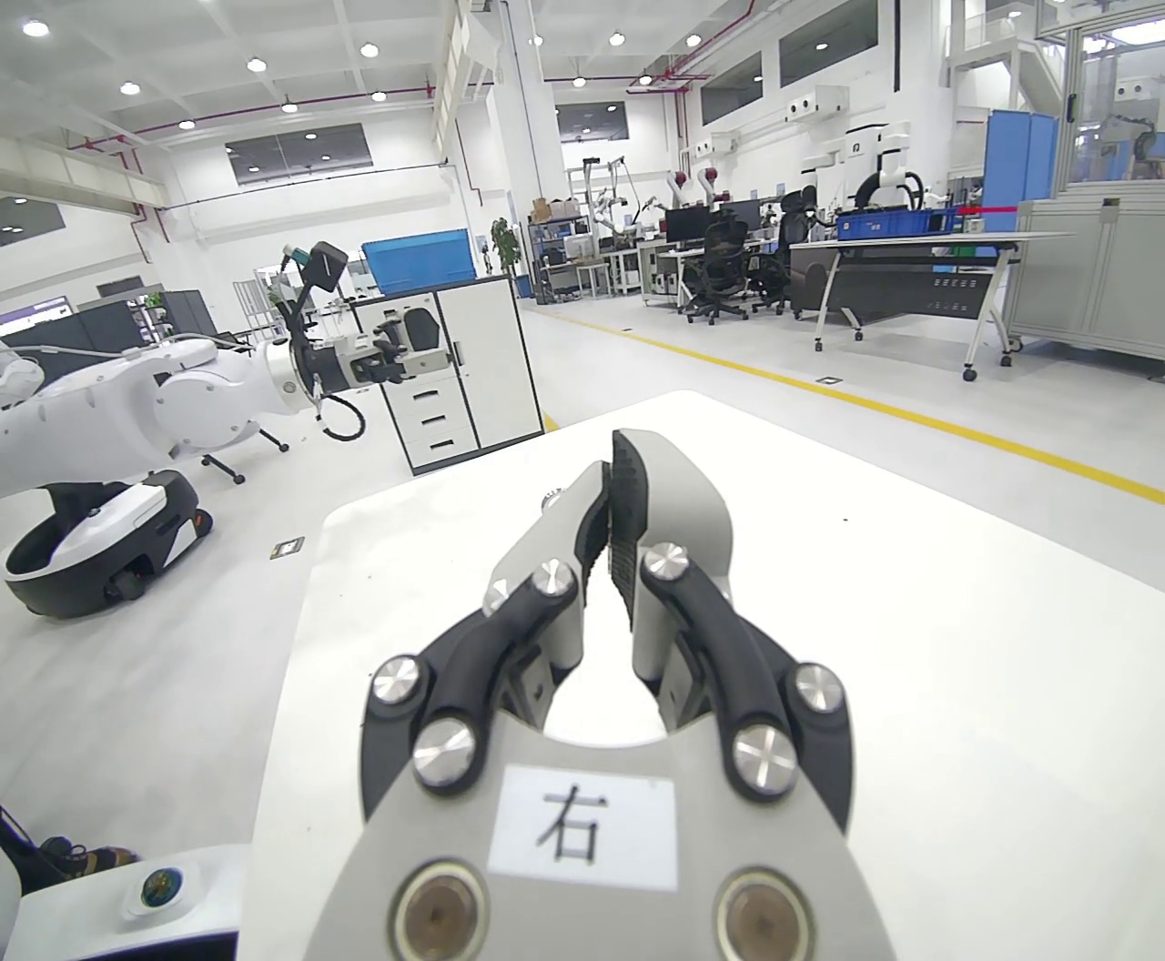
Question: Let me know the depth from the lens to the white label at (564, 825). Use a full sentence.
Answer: The camera sees the white label at (564, 825) at a depth of 5.1 centimetres.

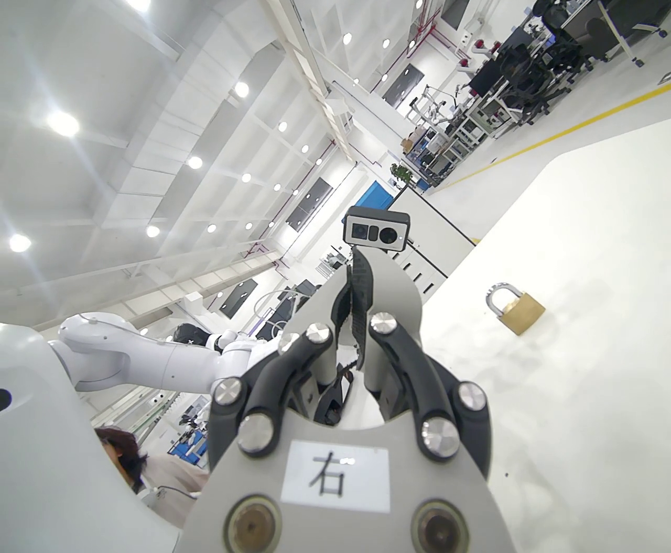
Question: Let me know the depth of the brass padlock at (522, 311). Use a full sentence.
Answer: The camera sees the brass padlock at (522, 311) at a depth of 28.9 centimetres.

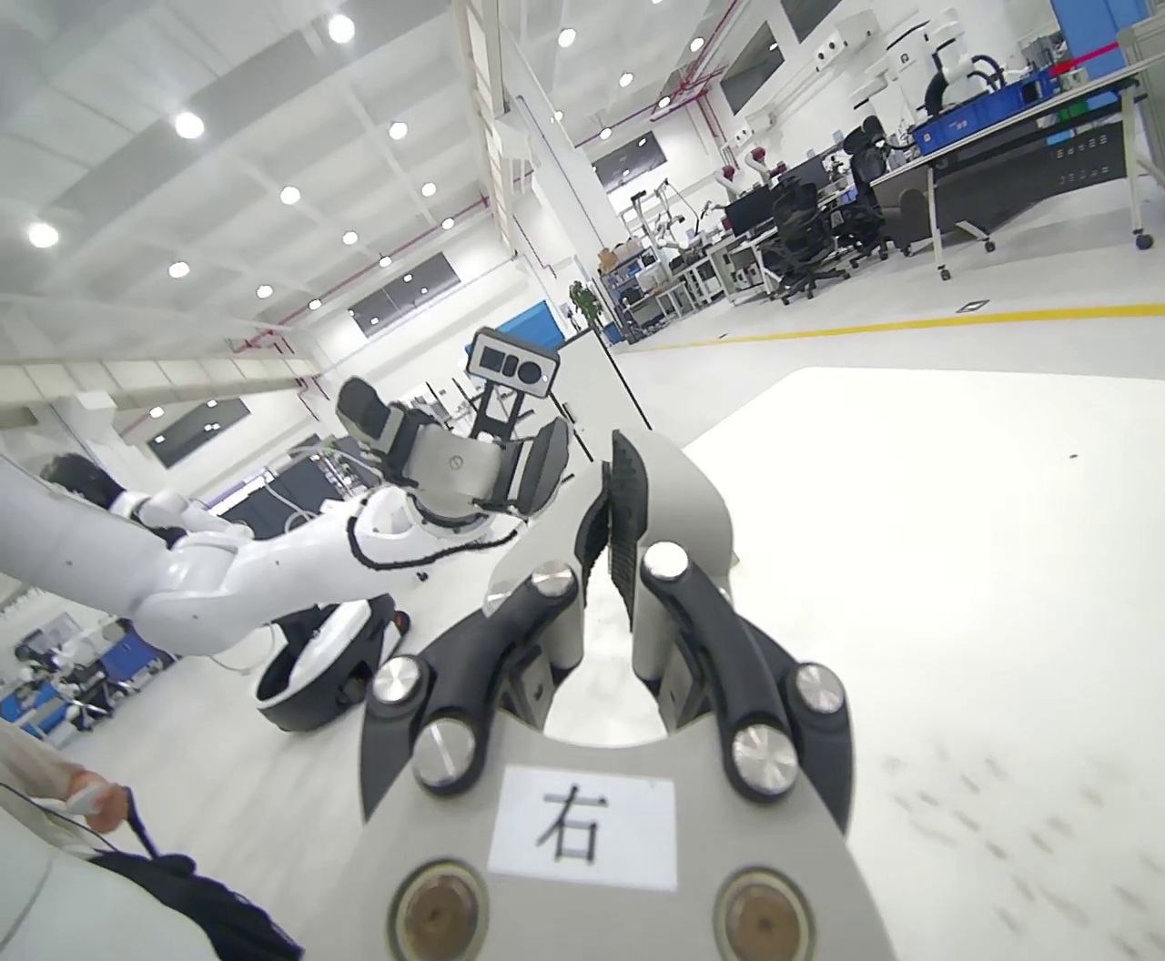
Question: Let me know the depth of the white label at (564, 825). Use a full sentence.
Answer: The camera sees the white label at (564, 825) at a depth of 5.0 centimetres.

